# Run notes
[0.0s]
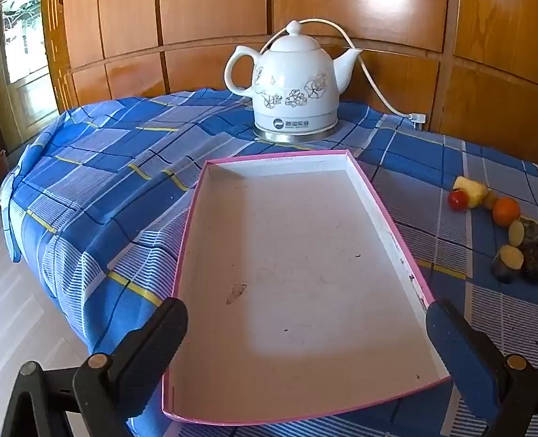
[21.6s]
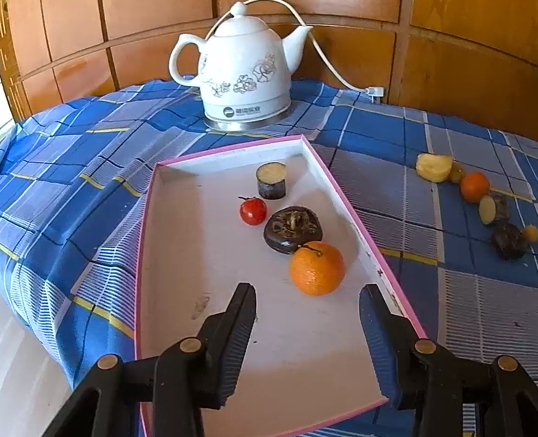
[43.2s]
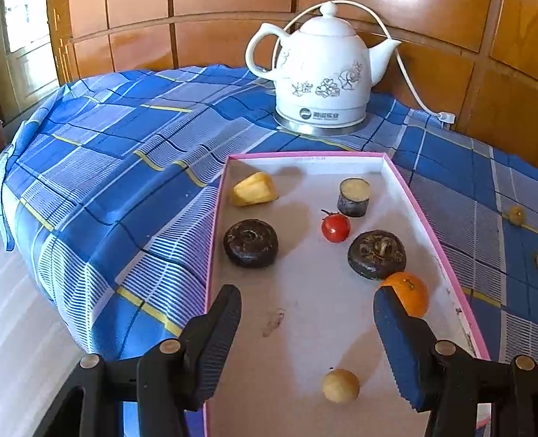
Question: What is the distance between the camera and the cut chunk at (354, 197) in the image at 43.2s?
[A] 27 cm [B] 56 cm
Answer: A

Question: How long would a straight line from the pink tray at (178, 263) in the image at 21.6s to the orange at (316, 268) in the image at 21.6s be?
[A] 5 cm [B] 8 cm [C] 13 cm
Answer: C

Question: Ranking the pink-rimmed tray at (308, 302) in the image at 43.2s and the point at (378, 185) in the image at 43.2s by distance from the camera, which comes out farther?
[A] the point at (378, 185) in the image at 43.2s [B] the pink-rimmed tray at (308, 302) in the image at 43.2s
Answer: A

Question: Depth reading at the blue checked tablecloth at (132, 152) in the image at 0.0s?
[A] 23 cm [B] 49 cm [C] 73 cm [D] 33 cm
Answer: B

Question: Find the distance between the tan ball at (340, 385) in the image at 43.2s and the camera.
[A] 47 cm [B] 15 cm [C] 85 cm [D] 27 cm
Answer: B

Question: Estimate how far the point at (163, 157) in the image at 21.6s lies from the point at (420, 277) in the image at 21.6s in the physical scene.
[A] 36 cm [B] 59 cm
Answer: A

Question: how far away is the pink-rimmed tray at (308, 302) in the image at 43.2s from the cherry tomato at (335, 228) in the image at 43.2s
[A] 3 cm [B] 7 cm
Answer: B

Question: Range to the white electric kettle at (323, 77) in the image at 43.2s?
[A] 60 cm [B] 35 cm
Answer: B

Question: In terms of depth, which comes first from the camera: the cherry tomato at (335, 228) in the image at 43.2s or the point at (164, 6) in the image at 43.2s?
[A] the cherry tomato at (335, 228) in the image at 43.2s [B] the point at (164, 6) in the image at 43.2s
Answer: A

